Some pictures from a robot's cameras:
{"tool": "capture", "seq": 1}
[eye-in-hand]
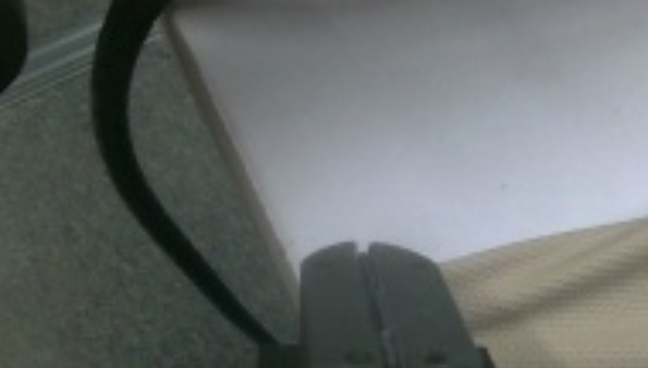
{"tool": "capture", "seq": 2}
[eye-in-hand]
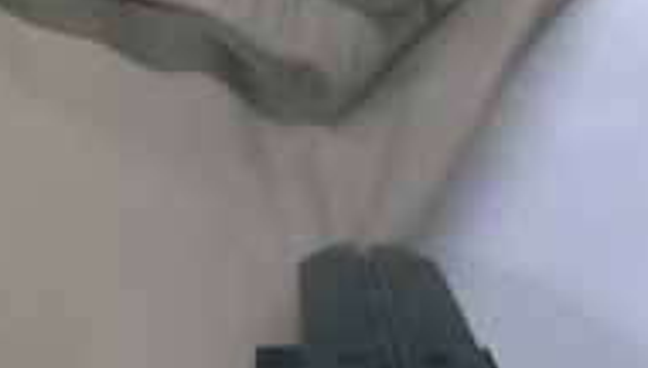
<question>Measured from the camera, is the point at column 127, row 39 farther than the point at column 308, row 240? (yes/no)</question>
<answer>Yes</answer>
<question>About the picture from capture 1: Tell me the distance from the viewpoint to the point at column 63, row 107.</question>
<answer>119.0cm</answer>
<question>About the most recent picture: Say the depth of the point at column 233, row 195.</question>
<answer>12.3cm</answer>
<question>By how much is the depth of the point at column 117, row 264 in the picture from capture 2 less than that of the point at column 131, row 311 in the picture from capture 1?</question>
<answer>87.6cm</answer>
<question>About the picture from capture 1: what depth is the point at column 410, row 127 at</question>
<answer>16.4cm</answer>
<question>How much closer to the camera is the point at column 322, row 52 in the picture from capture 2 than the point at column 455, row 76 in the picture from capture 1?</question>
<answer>3.6cm</answer>
